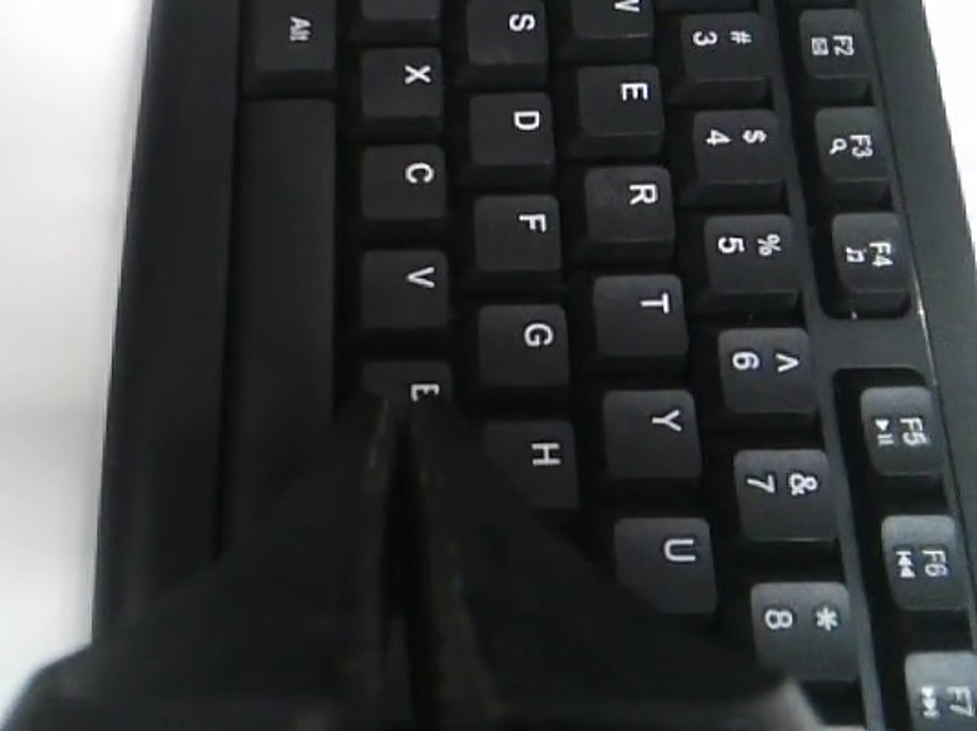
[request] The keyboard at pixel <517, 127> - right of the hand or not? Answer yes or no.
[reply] yes
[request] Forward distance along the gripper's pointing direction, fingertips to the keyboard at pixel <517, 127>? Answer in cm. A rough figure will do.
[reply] roughly 5 centimetres
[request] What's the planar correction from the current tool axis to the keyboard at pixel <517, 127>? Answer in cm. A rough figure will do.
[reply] 2 centimetres to the right, 4 centimetres up
